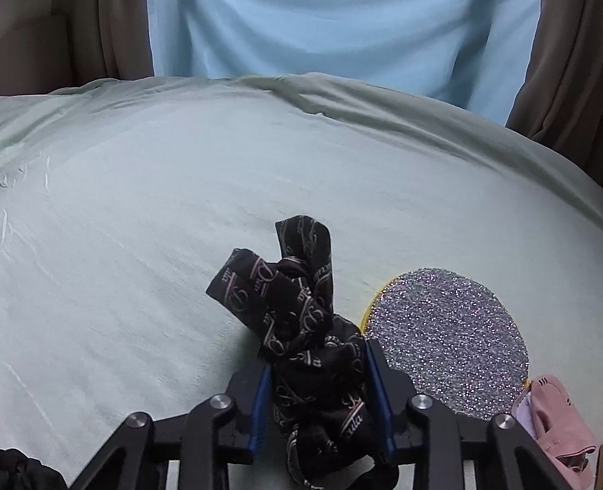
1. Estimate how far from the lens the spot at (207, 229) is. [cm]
Looks like 18.7cm.
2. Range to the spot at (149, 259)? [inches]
That's 6.5in.
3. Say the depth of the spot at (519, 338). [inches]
4.8in, roughly.
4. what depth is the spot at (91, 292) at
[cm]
The spot at (91, 292) sits about 14.3cm away.
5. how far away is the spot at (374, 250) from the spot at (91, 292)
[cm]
~18.5cm
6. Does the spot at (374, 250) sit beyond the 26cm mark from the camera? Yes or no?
no
